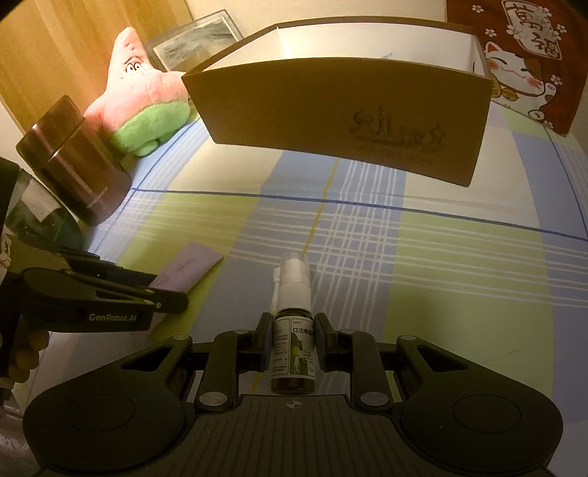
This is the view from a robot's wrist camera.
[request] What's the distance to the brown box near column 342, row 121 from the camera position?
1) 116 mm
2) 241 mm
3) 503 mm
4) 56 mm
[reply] 2)
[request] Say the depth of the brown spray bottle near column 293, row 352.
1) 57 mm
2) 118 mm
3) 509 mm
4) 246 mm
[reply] 2)
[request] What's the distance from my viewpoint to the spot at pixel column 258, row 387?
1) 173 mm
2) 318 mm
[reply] 1)
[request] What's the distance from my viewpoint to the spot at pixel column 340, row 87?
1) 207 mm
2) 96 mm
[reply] 1)
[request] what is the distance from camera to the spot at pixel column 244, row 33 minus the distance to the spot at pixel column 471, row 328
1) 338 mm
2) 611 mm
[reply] 1)
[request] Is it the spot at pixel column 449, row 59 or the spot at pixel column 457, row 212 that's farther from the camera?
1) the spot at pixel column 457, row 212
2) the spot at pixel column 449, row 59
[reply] 2)
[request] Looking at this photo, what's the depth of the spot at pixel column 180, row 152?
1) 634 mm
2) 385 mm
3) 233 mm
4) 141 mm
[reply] 2)
